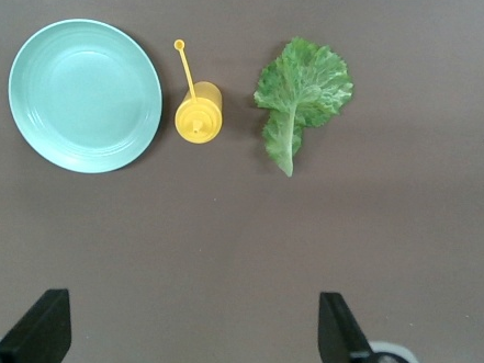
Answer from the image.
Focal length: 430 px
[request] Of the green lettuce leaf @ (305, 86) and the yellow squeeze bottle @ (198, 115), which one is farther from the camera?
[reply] The green lettuce leaf.
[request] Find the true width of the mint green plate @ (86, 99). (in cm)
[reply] About 19.6 cm.
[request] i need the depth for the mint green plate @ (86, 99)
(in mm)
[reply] About 565 mm.
